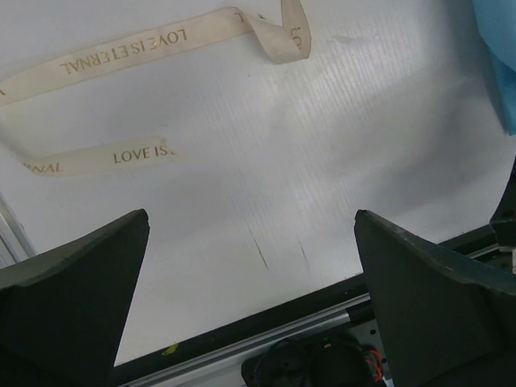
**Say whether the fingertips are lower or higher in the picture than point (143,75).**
Lower

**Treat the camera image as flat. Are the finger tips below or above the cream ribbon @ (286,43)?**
Below

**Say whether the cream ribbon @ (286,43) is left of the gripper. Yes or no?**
No

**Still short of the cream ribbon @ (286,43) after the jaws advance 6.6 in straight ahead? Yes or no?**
Yes

